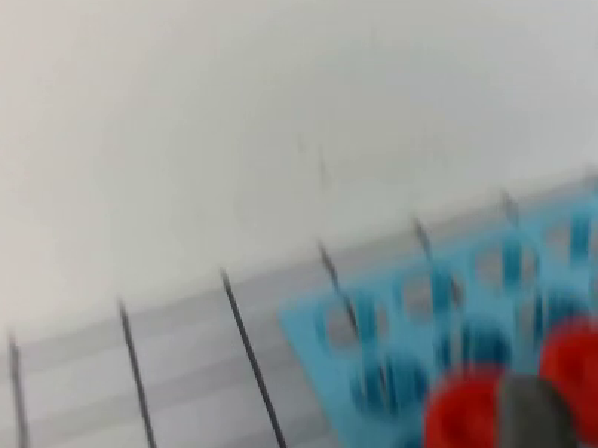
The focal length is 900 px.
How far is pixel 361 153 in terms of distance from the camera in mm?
446

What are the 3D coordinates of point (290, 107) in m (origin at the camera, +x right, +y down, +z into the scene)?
(-0.004, -0.055, 0.422)

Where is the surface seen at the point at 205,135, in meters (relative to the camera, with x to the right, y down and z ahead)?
(-0.043, -0.041, 0.421)

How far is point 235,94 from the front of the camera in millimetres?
411

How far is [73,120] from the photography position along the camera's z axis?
0.402m

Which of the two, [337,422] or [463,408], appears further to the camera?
[337,422]

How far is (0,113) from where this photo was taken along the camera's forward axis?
39.1 centimetres

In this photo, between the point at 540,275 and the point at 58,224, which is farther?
the point at 58,224

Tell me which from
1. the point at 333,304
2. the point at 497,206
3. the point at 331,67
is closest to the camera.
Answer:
the point at 333,304

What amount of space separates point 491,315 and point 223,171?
157mm

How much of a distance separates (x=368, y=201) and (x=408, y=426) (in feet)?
0.554

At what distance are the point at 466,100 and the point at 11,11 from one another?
0.694ft

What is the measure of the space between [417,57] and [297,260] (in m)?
0.129

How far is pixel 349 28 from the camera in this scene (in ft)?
1.332

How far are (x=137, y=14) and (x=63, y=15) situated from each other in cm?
2.9

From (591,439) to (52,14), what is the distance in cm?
26.1

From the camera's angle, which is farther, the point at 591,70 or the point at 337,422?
the point at 591,70

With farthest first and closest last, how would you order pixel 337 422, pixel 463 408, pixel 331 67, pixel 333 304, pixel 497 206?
pixel 497 206, pixel 331 67, pixel 333 304, pixel 337 422, pixel 463 408

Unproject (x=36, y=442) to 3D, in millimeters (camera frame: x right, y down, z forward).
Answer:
(-120, 100, 428)

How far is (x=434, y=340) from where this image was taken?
33.4 centimetres

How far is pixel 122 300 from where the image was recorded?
48.6 cm

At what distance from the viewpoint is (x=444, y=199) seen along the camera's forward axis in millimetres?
473

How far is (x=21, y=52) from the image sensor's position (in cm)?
37.6
